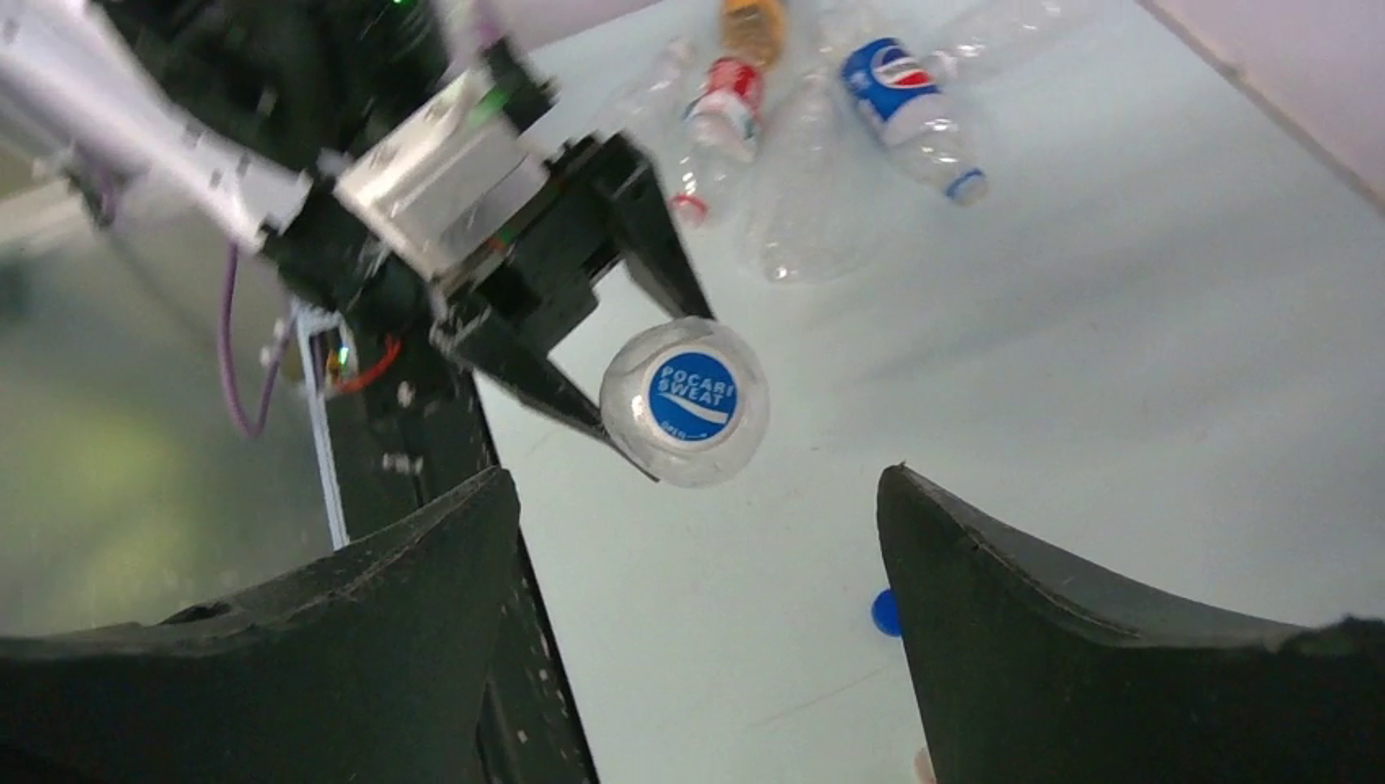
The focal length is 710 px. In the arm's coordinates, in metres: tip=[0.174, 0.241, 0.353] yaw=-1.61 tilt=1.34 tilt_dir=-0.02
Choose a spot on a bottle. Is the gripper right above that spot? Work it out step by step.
Bottle: at (685, 392)
Going straight down, the gripper lands at: (755, 653)
Error right in the image ≈ -0.006 m
Error up in the image ≈ 0.035 m
Image right, in the arm's axes = (cos(yaw), sin(yaw)) = (cos(-1.61), sin(-1.61)) = (-0.039, -0.999)
Image up, in the arm's axes = (-sin(yaw), cos(yaw)) = (0.999, -0.039)
Move = error right × image right + error up × image up = -0.006 × (-0.039, -0.999) + 0.035 × (0.999, -0.039) = (0.035, 0.005) m
New position = tip + move = (0.174, 0.241) + (0.035, 0.005) = (0.209, 0.246) m
Length of the move = √(0.035² + 0.005²) = 0.035 m
Lined up (within 0.02 m)? 0.035 ≥ 0.02, so no
